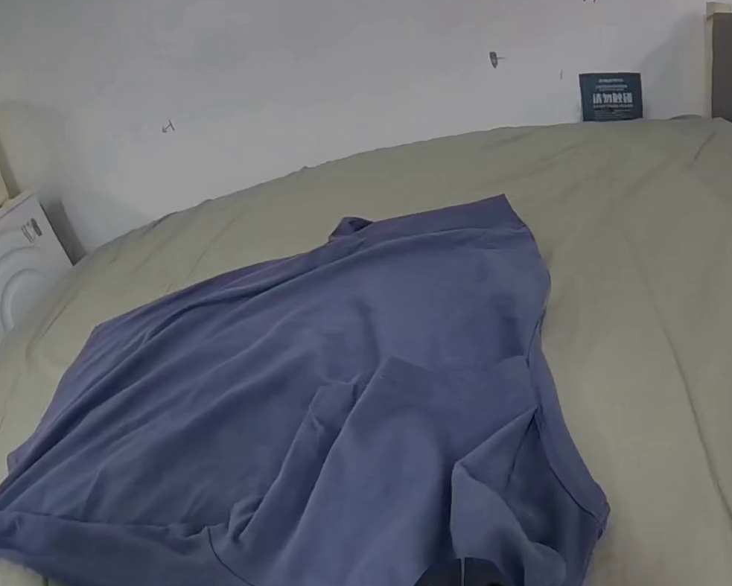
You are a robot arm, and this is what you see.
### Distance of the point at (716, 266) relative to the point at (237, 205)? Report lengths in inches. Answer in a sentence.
In the real scene, the point at (237, 205) and the point at (716, 266) are separated by 37.3in, point to point.

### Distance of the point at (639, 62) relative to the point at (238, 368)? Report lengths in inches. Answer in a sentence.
In the real scene, the point at (238, 368) and the point at (639, 62) are separated by 47.5in, point to point.

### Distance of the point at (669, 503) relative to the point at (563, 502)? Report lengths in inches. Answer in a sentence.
In the real scene, the point at (563, 502) and the point at (669, 503) are separated by 2.4in, point to point.

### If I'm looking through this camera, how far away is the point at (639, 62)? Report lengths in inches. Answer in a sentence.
The range from the camera to the point at (639, 62) is 35.3in.

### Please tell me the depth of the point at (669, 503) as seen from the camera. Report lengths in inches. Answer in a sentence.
Along the camera's viewing axis, the point at (669, 503) is 6.3in out.

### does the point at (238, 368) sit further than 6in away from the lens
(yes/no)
Yes.

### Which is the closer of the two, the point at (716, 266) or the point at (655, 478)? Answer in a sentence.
Of the point at (716, 266) and the point at (655, 478), the shallower in depth is the point at (655, 478).

